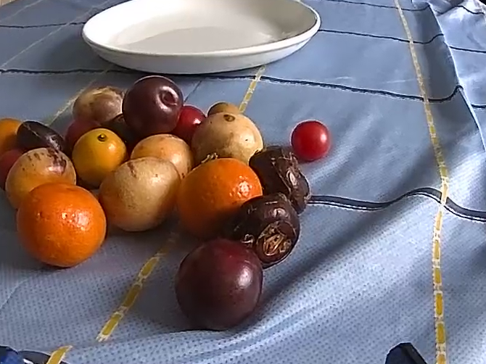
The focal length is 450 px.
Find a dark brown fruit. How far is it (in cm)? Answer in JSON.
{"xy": [222, 274], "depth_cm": 18.5}
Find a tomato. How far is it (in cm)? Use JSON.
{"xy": [310, 136], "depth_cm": 28.8}
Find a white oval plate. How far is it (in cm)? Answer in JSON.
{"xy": [194, 32], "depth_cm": 49.6}
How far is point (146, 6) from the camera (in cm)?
52.1
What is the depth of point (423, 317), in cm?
19.6
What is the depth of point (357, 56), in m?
0.435
